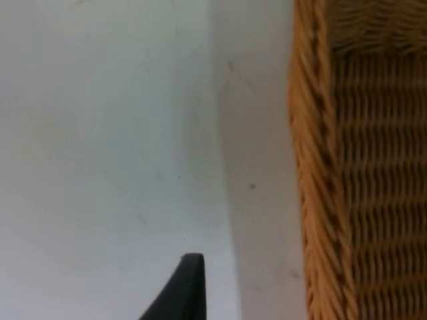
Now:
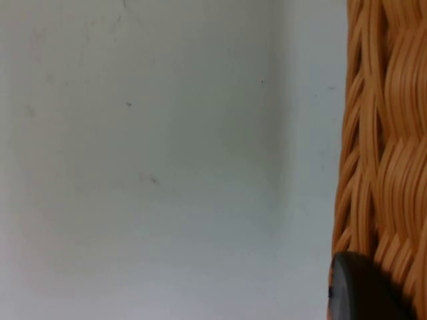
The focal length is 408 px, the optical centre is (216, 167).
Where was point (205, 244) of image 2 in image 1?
out of view
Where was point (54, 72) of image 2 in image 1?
[169, 162]
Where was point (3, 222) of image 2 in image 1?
out of view
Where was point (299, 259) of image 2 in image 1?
out of view
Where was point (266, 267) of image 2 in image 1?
out of view
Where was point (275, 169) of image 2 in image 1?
out of view
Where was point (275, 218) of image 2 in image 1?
out of view
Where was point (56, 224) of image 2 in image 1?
out of view
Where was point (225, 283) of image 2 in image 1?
out of view
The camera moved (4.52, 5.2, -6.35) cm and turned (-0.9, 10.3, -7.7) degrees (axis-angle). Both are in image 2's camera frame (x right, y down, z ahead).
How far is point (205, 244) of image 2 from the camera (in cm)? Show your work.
In image 1: out of view, so can't triangulate
Estimated depth: about 33.4 cm
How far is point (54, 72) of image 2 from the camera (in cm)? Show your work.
In image 1: (169, 162)
Lens distortion: small
Without the rotation = (169, 162) rotated by (0.9, -10.3, 7.7) degrees = (94, 144)
Shift in y = 144 - 72 = 72 px
Pixels from centre = 144 - 167 = -23 px
Depth = (focal length * move down - pixels from centre * move ahead) / shift = (408 * 5.2 - (-23) * (-6.35)) / 72 = (2121.6 - 146.05) / 72 = 1975.55 / 72 = 27.4 cm
